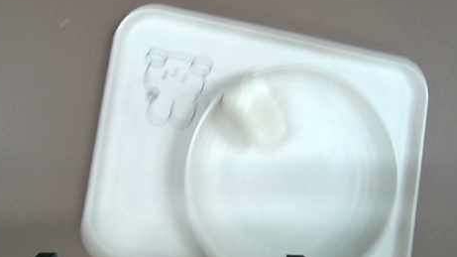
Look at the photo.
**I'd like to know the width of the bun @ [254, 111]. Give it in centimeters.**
It's about 3.8 centimeters across.

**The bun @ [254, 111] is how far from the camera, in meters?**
That's 0.302 meters.

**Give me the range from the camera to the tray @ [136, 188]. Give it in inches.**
About 13.1 inches.

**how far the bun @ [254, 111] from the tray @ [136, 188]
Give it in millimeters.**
It comes to 120 millimeters.

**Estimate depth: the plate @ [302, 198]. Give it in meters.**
Close to 0.359 meters.

